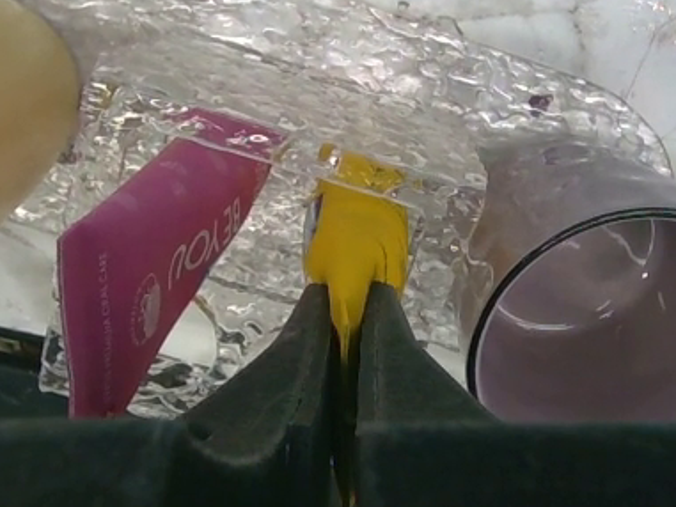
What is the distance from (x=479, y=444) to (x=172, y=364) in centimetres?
27.8

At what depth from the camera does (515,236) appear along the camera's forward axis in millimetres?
184

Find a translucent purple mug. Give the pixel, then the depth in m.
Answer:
(628, 304), 0.260 m

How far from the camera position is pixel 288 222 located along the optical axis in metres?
0.27

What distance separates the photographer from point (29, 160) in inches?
7.80

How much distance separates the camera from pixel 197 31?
0.792 ft

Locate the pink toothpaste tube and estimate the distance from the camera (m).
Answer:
(158, 250), 0.135 m

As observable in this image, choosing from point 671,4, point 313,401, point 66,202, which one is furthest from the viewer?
point 66,202

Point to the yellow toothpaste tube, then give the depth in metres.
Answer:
[353, 250], 0.139 metres

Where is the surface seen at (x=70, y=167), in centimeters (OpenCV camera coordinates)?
(-10.0, -3.2, 26.4)

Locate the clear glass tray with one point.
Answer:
(222, 48)

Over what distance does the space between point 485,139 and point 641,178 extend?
0.231 ft

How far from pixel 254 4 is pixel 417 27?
57 millimetres

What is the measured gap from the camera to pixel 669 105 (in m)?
0.24

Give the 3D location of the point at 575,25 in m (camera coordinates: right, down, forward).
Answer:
(0.083, -0.080, 0.234)

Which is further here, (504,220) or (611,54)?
(611,54)

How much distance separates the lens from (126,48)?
0.802 ft

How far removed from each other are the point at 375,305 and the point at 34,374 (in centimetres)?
22.6

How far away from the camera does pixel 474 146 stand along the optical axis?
0.25 metres

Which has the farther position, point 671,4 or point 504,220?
point 671,4

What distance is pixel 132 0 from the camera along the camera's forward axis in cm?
23.8
